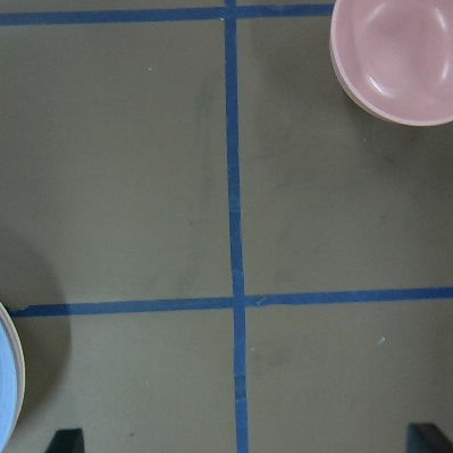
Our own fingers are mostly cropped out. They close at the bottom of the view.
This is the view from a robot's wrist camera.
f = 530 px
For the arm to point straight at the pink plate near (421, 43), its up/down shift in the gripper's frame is 195 mm up.
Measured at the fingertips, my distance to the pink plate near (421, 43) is 396 mm.
